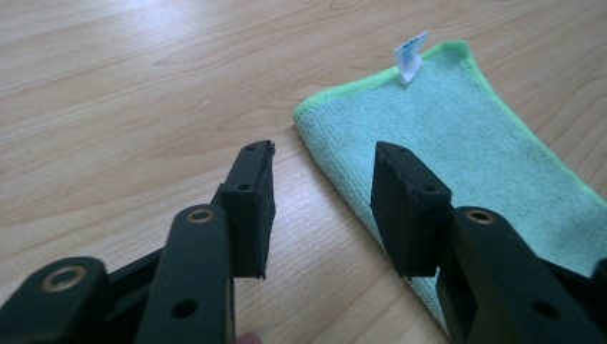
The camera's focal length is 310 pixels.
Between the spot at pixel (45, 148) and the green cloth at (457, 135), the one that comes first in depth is the spot at pixel (45, 148).
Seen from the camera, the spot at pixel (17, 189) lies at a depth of 0.13 m.
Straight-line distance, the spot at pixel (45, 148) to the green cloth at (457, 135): 0.21 m.
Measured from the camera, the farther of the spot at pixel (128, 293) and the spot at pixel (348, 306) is the spot at pixel (348, 306).
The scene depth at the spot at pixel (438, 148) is 0.17 m.
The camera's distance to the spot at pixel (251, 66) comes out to 0.18 m.
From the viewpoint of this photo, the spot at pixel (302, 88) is 0.18 m away.
